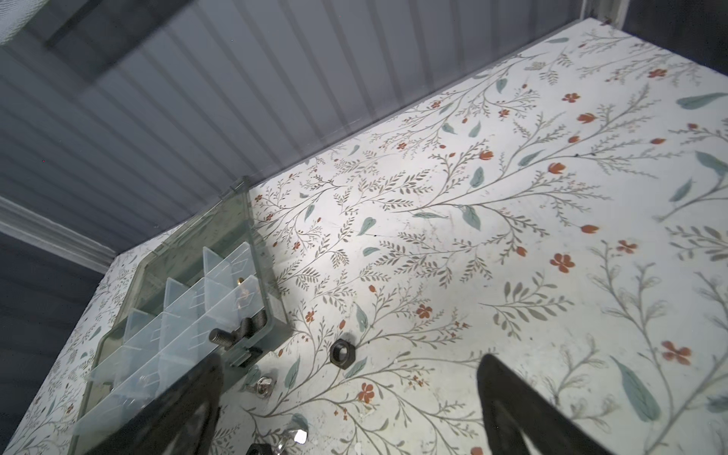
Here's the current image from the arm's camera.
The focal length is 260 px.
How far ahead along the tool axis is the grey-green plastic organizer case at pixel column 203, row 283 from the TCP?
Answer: 8.6 in
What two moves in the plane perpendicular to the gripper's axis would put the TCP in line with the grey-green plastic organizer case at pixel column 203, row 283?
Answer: 8.2 in to the left, 5.5 in down
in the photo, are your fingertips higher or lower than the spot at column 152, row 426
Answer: higher
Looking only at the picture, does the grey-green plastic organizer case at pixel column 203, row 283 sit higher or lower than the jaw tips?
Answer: higher
